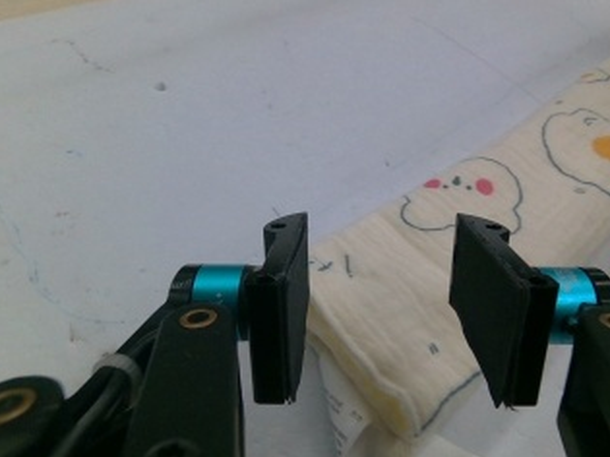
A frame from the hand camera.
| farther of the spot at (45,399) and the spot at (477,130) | The spot at (477,130) |
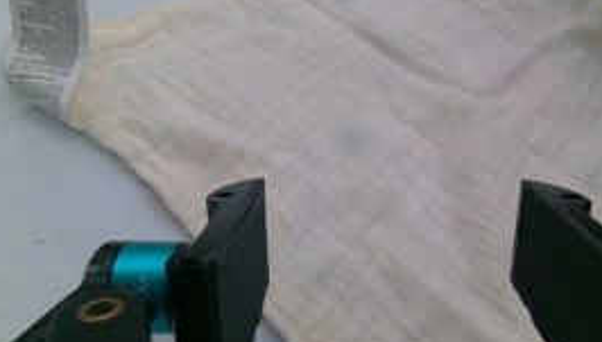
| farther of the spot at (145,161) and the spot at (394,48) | The spot at (394,48) |
